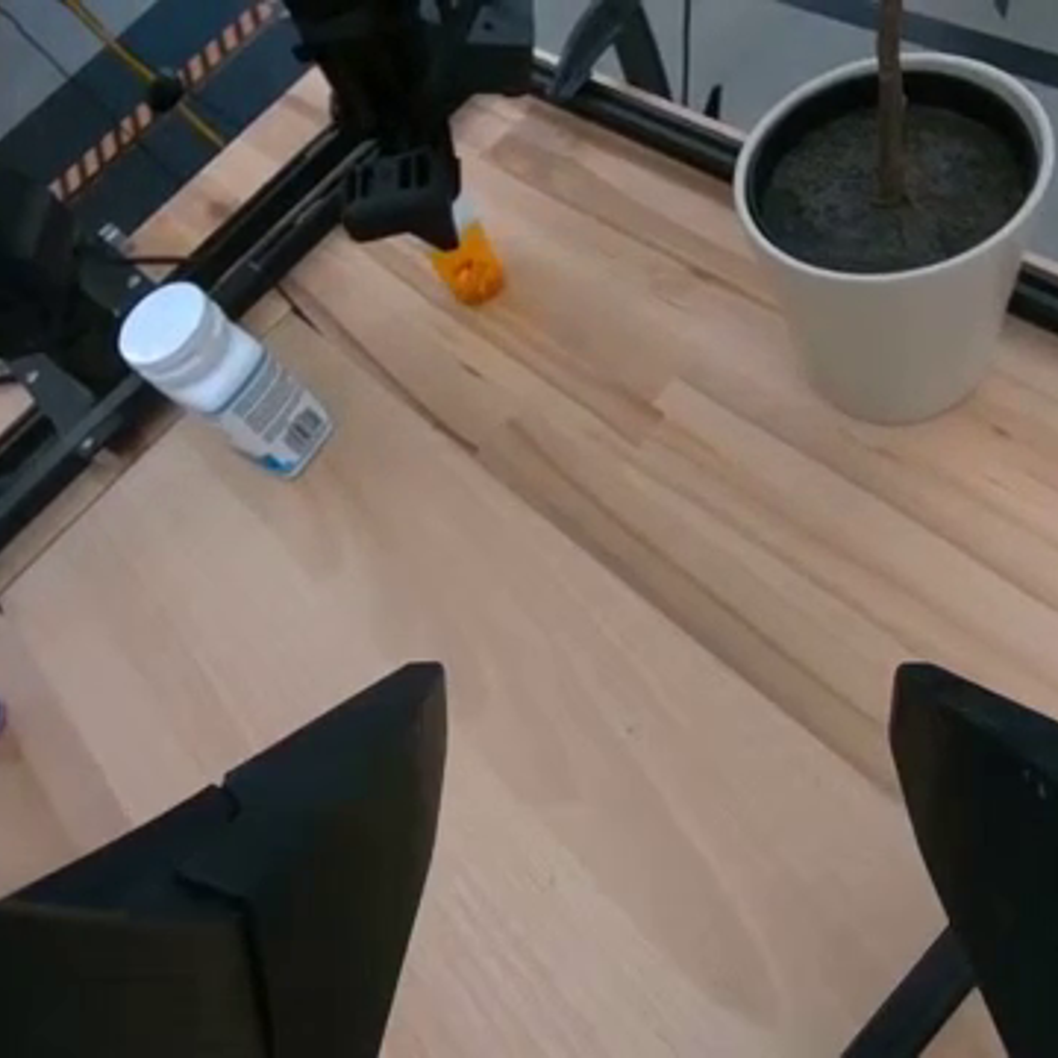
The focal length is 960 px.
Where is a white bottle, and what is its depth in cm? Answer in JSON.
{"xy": [195, 354], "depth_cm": 36.2}
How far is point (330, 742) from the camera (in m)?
0.083
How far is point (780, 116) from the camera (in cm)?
44.5
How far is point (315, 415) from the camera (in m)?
0.413
